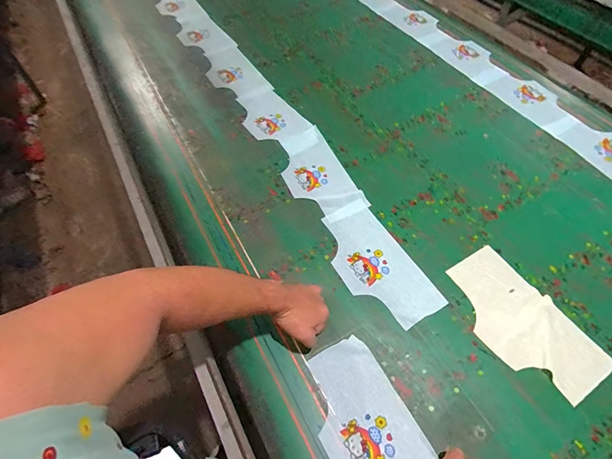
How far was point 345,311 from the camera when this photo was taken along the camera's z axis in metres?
0.680

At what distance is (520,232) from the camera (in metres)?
0.761

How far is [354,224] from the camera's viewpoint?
0.781 m

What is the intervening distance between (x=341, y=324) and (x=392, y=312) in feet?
0.340

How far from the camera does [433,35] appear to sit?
1.157 metres

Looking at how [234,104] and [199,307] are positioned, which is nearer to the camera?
[199,307]

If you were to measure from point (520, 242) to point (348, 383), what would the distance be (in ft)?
1.592

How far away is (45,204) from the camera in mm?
1853

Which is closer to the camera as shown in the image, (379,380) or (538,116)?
(379,380)

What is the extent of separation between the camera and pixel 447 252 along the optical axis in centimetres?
74.5

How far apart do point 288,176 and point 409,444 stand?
0.614 meters

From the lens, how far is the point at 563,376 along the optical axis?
599 millimetres

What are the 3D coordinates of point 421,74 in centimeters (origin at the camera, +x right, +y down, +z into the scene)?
(36.1, -48.6, 106.9)

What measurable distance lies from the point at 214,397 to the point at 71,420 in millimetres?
426

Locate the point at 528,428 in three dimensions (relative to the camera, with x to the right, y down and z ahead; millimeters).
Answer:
(372, 332, 569)

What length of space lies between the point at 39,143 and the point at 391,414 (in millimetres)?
2360

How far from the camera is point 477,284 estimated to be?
69.7cm

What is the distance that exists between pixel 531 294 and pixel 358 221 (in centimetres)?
37.3

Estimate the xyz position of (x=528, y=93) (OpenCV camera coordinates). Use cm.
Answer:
(64.8, -39.6, 99.3)

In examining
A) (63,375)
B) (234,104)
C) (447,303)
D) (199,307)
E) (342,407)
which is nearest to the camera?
(63,375)

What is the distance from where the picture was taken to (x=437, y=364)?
62.3cm

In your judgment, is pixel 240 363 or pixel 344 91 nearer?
pixel 240 363

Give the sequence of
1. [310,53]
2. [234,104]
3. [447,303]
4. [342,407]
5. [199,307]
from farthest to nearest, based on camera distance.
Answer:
[310,53]
[234,104]
[447,303]
[342,407]
[199,307]
